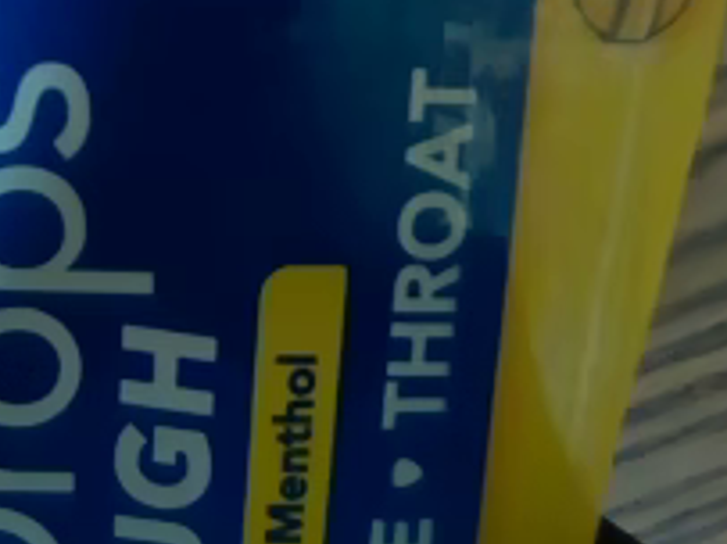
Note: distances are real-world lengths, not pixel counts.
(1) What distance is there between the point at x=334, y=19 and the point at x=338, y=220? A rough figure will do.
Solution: The direct distance between the point at x=334, y=19 and the point at x=338, y=220 works out to 1cm.
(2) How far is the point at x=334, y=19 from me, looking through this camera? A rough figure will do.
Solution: The point at x=334, y=19 appears at a camera distance of 6cm.
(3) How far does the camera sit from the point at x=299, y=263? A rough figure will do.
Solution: The range from the camera to the point at x=299, y=263 is 7cm.
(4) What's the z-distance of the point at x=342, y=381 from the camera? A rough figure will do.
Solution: The camera is separated from the point at x=342, y=381 by 7cm.
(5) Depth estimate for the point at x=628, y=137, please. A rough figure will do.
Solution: The point at x=628, y=137 sits 7cm from the camera.
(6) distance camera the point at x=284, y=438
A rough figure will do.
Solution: The camera is separated from the point at x=284, y=438 by 7cm.
